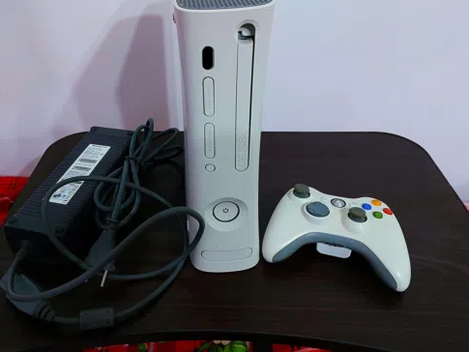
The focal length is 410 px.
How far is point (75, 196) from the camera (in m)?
0.544
